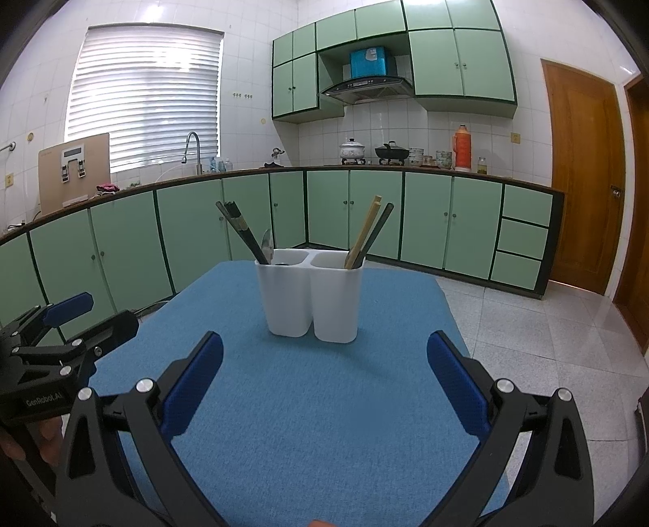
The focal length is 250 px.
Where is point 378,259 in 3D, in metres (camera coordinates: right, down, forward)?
(0.422, -0.053, 2.018)

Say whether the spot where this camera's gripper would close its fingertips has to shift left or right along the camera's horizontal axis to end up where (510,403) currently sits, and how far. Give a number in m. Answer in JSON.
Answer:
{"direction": "right", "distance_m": 0.058}

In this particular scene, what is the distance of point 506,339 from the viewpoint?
1003 mm

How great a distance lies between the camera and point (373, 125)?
213.2 cm

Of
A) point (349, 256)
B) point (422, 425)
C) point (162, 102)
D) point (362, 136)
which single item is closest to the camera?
point (422, 425)

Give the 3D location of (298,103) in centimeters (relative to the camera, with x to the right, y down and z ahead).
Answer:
(-27.1, -157.6, 204.7)

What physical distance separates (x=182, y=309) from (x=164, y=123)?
74.37 inches

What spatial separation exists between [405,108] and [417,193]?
3.207 feet

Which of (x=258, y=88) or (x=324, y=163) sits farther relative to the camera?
(x=324, y=163)

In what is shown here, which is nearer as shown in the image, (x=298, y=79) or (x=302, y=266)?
(x=302, y=266)

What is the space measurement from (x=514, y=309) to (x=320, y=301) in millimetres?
1515

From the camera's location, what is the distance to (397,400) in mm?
253

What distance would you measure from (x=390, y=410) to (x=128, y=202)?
1518 mm

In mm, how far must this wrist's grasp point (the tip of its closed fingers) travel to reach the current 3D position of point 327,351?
231

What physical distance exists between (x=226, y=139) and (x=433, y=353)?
243.1cm

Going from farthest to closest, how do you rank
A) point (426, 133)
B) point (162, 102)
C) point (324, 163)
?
1. point (324, 163)
2. point (426, 133)
3. point (162, 102)

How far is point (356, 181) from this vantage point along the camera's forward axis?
74.63 inches

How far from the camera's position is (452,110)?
1.600 metres

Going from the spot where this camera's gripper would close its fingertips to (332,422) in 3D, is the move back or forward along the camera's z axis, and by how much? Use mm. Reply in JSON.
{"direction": "forward", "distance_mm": 101}

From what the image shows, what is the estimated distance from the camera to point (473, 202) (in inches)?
55.39

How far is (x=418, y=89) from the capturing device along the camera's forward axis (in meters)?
1.400

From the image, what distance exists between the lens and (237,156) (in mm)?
2114

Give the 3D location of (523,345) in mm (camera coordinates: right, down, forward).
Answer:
(1006, 409, 931)

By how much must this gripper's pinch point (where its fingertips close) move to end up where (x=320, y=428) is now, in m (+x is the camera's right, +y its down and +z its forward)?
(-0.008, 0.135, 0.094)

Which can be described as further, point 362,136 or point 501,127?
point 362,136

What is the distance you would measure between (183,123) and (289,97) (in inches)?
42.64

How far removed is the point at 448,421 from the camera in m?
0.214
